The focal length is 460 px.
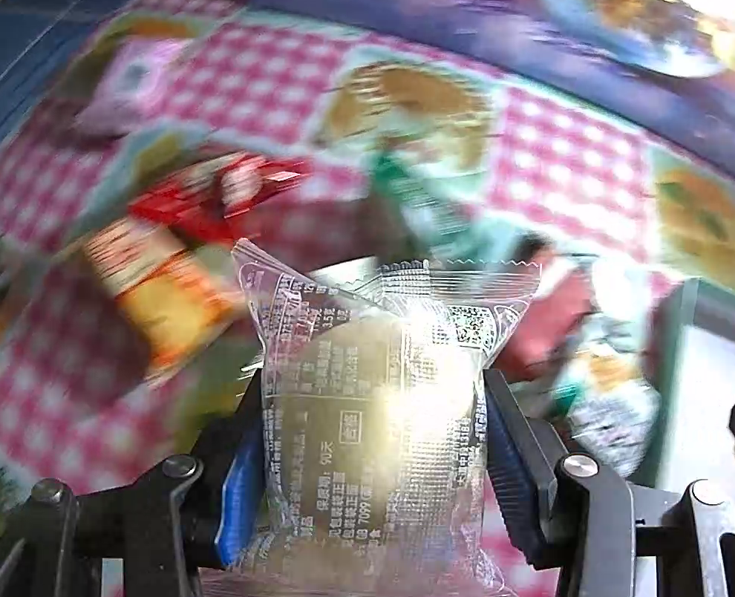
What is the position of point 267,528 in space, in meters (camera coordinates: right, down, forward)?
(-0.022, 0.052, 0.091)

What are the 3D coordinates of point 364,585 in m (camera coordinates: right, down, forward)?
(-0.001, 0.065, 0.088)

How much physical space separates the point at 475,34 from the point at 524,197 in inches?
5.72

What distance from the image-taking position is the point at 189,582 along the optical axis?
5.3 centimetres

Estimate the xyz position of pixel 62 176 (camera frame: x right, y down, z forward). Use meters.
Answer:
(-0.221, -0.084, 0.267)

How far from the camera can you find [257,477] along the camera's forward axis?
0.089m

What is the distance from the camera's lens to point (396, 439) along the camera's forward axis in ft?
0.304

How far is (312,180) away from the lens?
27.4 centimetres

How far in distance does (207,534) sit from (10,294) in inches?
10.71

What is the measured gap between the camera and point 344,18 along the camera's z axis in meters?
0.327

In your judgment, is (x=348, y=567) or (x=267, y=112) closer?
(x=348, y=567)

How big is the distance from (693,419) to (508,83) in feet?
0.916

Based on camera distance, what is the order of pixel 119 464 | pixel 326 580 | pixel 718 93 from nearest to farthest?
pixel 326 580 < pixel 119 464 < pixel 718 93

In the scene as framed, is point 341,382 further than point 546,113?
No

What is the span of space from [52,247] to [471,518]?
0.951 ft

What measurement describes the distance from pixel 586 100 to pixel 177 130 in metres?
0.318

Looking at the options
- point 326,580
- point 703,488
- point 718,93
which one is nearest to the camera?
point 703,488

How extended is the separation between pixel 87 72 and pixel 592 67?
42.6 centimetres

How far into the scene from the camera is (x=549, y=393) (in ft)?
0.673

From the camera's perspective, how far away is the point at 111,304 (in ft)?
0.780

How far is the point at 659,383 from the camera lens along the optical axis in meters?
0.226

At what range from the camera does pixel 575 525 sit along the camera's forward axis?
0.065 m

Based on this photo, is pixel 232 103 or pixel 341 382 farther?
pixel 232 103
